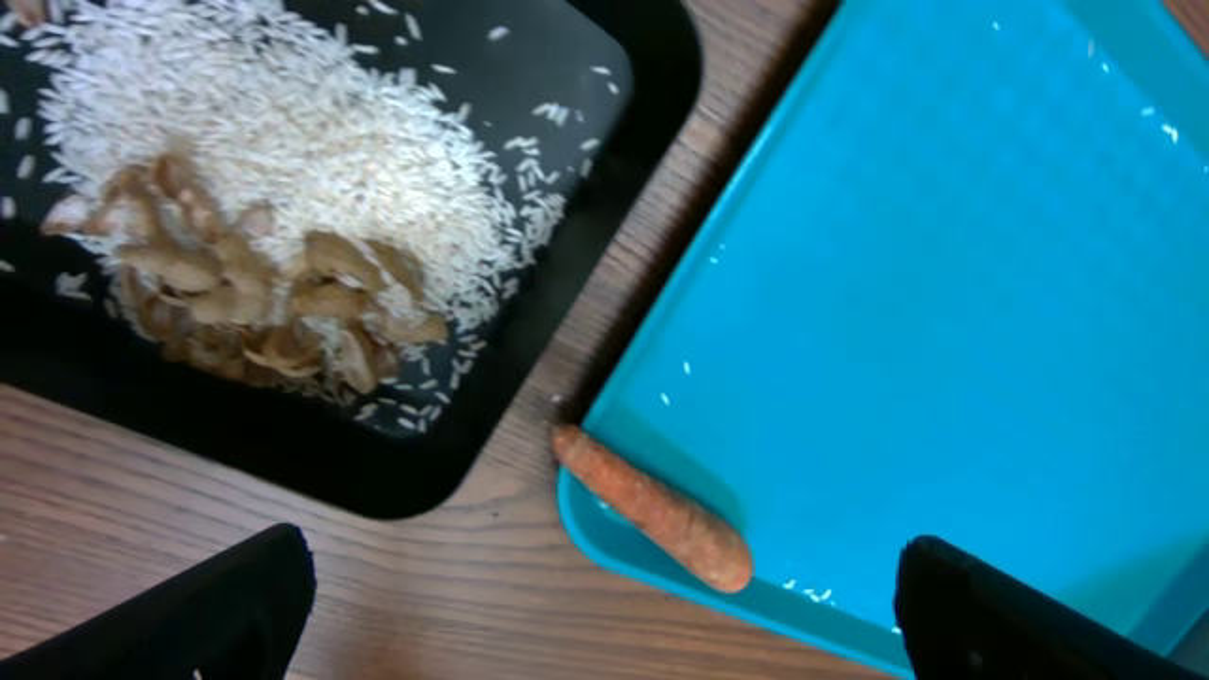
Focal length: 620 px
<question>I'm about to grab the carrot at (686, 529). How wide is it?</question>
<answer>approx. 0.018 m</answer>
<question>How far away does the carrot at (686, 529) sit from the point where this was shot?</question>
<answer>approx. 0.244 m</answer>
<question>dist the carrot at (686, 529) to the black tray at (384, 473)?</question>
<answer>approx. 0.118 m</answer>
